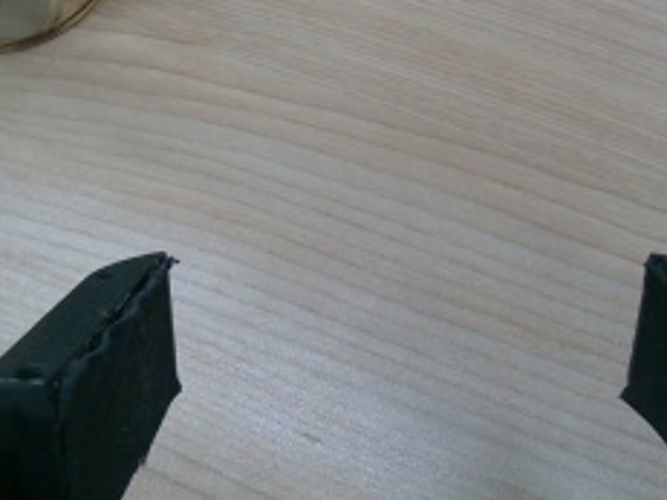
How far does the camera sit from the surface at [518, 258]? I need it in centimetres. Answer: approximately 16.2 centimetres
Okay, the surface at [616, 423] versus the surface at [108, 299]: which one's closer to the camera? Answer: the surface at [108, 299]
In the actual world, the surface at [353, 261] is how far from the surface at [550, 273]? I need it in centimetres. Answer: approximately 5.0 centimetres
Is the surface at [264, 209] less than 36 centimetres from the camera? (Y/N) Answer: Y
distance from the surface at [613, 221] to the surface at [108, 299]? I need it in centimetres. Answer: approximately 13.6 centimetres
